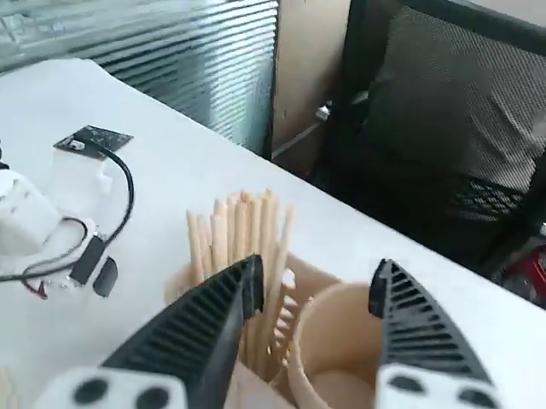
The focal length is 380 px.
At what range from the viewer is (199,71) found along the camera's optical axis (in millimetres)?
982

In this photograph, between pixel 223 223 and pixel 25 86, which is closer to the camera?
pixel 223 223

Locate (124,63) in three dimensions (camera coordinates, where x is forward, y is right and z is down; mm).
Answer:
(811, -328, -297)

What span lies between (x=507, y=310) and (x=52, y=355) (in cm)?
42.5

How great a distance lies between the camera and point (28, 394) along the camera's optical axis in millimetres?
282

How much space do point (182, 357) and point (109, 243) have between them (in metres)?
0.329

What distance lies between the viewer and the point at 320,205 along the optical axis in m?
0.459

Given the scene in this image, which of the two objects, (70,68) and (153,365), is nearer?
(153,365)

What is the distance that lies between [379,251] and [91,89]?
1.528 ft

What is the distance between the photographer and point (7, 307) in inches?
12.66

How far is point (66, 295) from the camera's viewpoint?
1.105 feet

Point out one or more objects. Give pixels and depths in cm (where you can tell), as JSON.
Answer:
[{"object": "black chair", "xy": [451, 128]}, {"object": "brown paper cup", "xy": [342, 363], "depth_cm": 22.7}, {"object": "chopsticks", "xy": [243, 243], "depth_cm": 20.8}]

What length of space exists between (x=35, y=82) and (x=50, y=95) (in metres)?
0.043

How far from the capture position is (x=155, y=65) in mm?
870

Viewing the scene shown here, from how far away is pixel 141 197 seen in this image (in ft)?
1.398

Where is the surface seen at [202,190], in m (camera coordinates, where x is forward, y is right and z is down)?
(0.448, -0.092, -0.017)

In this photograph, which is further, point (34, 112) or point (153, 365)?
point (34, 112)

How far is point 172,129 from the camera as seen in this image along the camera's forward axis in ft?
1.699
